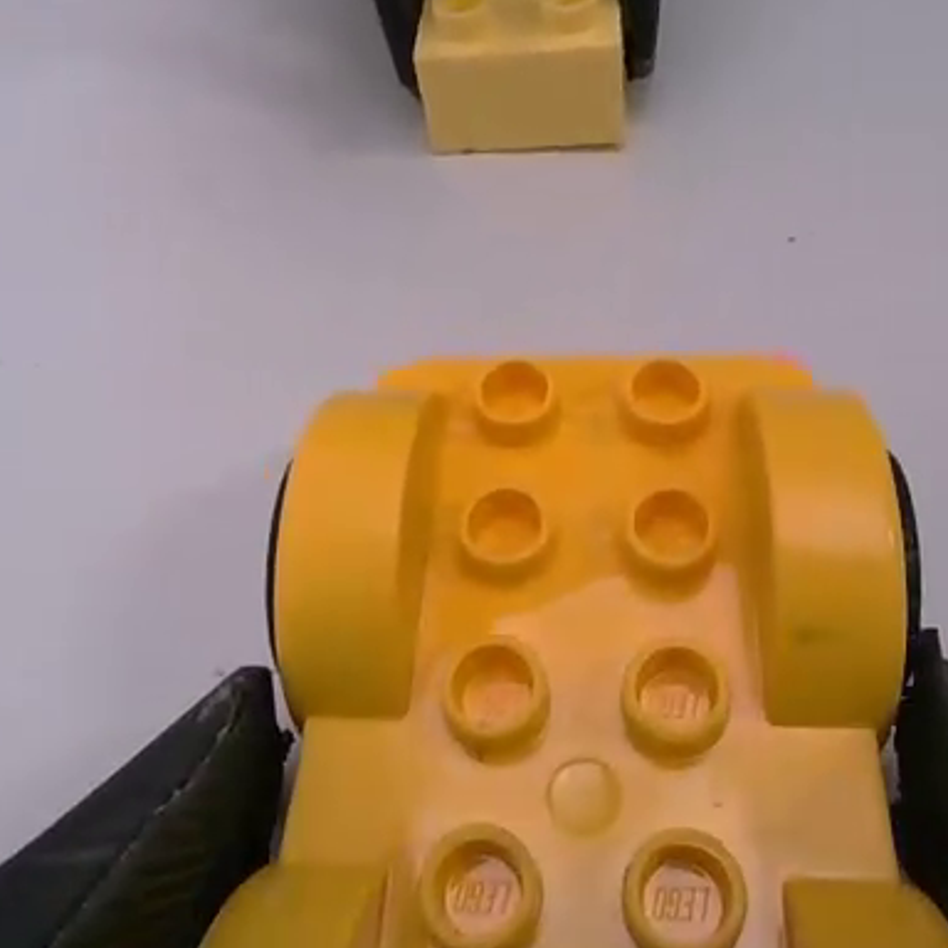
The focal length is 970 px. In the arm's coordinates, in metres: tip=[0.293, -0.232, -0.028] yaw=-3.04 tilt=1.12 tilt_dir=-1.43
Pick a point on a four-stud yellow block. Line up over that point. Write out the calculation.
Four-stud yellow block: pixel (522, 30)
Where the gripper would land: (561, 729)
Error right in the image ≈ -0.004 m
Error up in the image ≈ 0.104 m
Image right, in the arm's axes = (cos(yaw), sin(yaw)) = (cos(-3.04), sin(-3.04)) = (-0.995, -0.101)
Image up, in the arm's axes = (-sin(yaw), cos(yaw)) = (0.101, -0.995)
Move = error right * image right + error up * image up = -0.004 * (-0.995, -0.101) + 0.104 * (0.101, -0.995) = (0.014, -0.103) m
Goal = tip + move = (0.293, -0.232) + (0.014, -0.103) = (0.307, -0.335) m
Distance to move = sqrt(0.014^2 + (-0.103)^2) = 0.104 m
Already lined up (within 0.02 m)? 0.104 >= 0.02, so no
